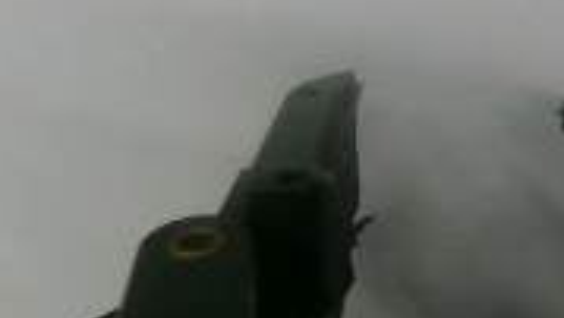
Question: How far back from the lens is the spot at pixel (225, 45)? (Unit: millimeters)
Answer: 136 mm.

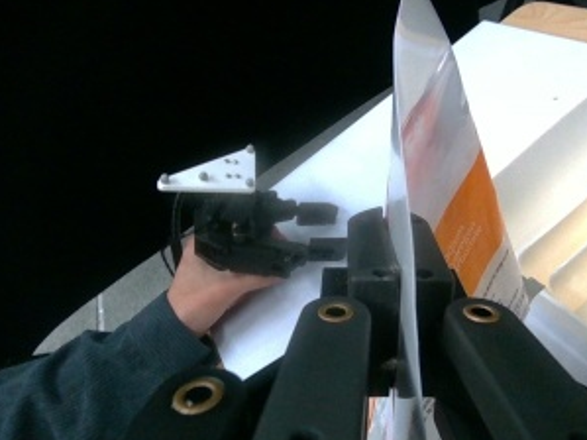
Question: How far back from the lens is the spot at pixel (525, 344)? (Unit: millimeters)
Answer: 60 mm.

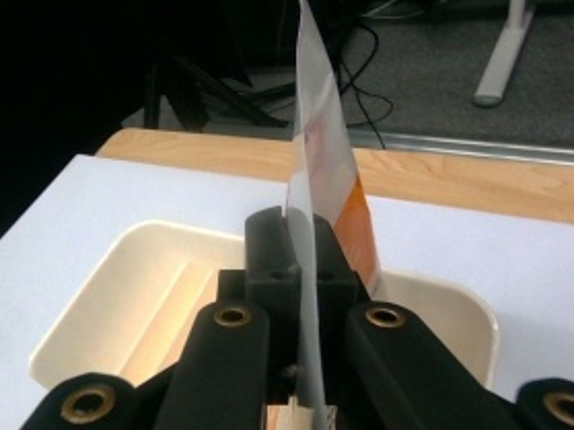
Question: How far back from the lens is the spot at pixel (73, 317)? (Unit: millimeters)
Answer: 272 mm.

